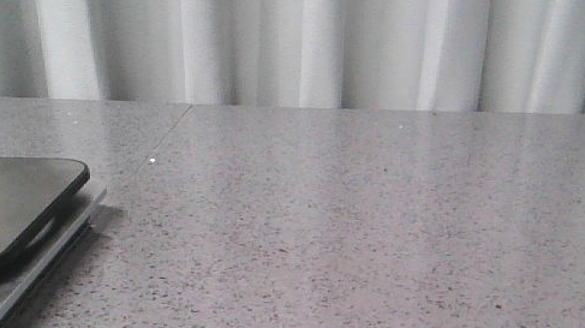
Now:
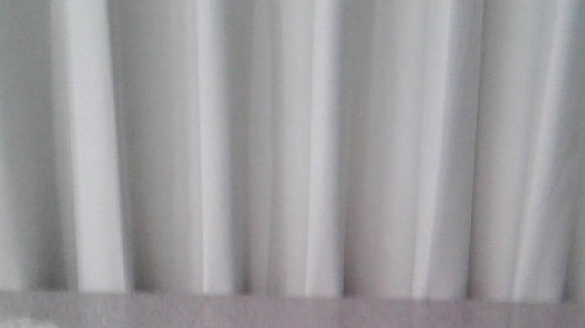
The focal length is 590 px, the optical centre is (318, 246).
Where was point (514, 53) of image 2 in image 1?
out of view
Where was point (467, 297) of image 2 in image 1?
[478, 107]
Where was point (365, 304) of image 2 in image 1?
[365, 114]
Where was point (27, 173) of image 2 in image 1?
out of view
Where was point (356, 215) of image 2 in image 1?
[357, 11]
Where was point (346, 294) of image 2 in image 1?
[344, 104]
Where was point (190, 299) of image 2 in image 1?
[172, 107]
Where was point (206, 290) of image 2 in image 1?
[188, 98]
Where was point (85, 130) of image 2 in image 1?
out of view
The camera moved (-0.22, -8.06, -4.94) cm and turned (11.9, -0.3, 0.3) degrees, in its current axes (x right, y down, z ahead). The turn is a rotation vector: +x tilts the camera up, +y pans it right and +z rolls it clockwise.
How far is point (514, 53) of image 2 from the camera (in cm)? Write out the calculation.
Same point in image 1: out of view, so can't triangulate
Depth: about 69.0 cm
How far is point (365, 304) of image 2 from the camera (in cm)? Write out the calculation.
Same point in image 1: (365, 114)
Lens distortion: small
Without the rotation = (365, 114) rotated by (-11.9, 0.3, -0.3) degrees = (367, 238)
Parallax in y = 238 - 304 = -66 px
Pixels from centre = 238 - 246 = -8 px
Depth = (focal length * move down - pixels from centre * move ahead) / parallax = (590 * (-8.06) - (-8) * (-4.94)) / (-66) = (-4755.4 - 39.52) / (-66) = -4794.92 / (-66) = 72.7 cm
